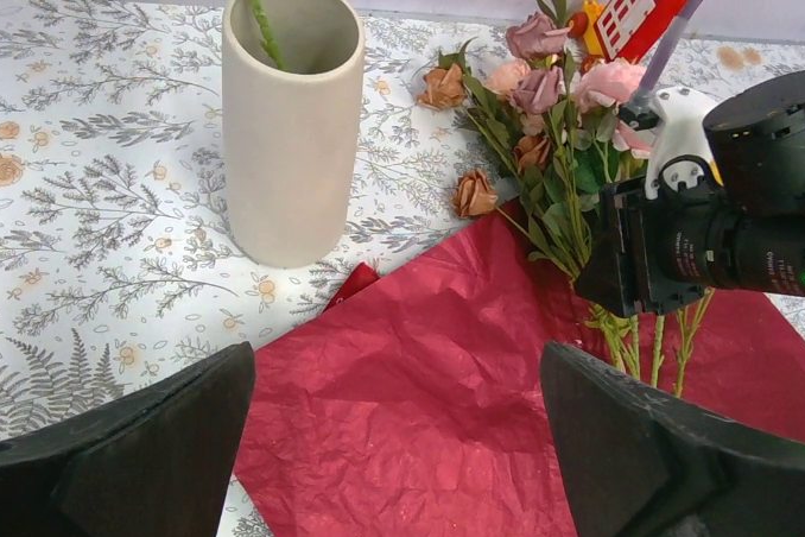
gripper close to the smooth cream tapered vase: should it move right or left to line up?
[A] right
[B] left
[B]
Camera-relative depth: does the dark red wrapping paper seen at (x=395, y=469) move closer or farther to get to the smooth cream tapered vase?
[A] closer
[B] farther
[A]
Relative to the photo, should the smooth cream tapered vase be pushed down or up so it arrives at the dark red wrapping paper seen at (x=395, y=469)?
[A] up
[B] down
[B]
